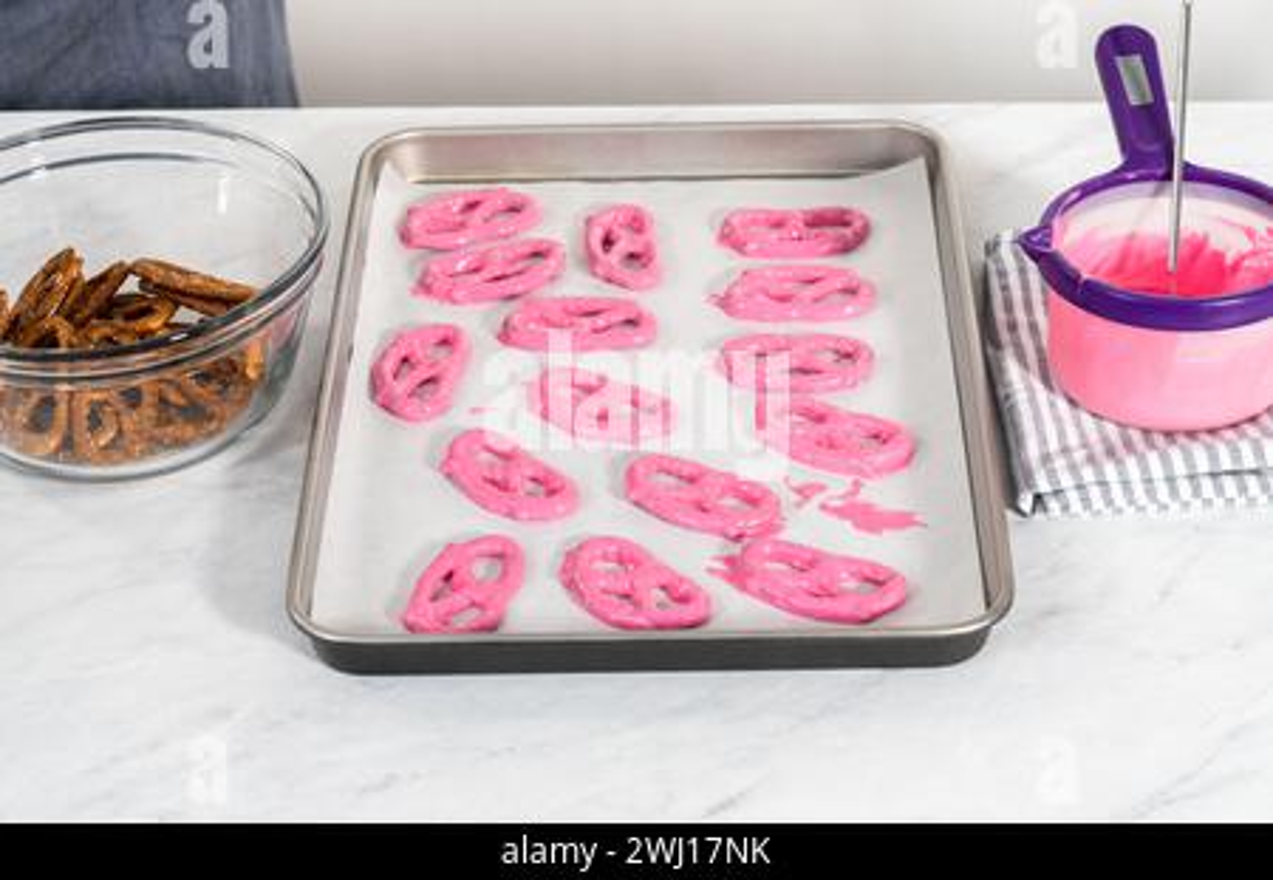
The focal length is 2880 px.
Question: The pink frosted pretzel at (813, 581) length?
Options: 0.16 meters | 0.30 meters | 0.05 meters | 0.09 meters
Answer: 0.09 meters

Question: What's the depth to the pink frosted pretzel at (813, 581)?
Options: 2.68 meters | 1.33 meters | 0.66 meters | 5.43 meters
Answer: 1.33 meters

